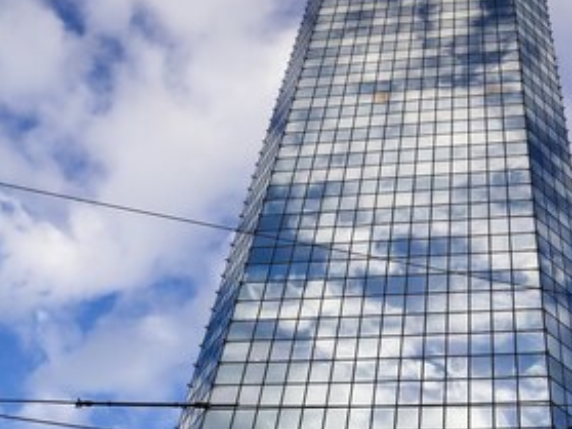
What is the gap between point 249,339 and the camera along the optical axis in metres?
74.8

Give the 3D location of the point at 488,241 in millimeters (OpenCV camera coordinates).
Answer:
(18967, 2592, 76935)

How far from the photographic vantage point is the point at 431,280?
245ft

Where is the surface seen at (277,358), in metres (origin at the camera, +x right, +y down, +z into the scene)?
(-0.65, 12.52, 72.27)

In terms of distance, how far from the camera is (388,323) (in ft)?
238

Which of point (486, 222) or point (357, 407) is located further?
point (486, 222)

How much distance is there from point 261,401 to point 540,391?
22.6 metres

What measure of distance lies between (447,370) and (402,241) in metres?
15.7

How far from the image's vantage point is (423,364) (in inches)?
2689

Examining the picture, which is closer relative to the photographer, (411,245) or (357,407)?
(357,407)

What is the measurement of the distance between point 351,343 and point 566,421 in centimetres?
1885

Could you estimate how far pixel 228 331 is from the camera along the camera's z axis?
76090 mm

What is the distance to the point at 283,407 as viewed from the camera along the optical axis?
68.2m

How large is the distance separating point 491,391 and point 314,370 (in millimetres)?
14866

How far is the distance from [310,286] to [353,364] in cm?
1053

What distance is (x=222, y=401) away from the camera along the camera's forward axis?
7050cm

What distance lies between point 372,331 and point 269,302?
10673 mm

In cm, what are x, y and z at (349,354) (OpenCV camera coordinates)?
(546, 1199, 7085)

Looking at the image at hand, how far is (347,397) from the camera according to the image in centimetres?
6766

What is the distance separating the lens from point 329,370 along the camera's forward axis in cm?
7013
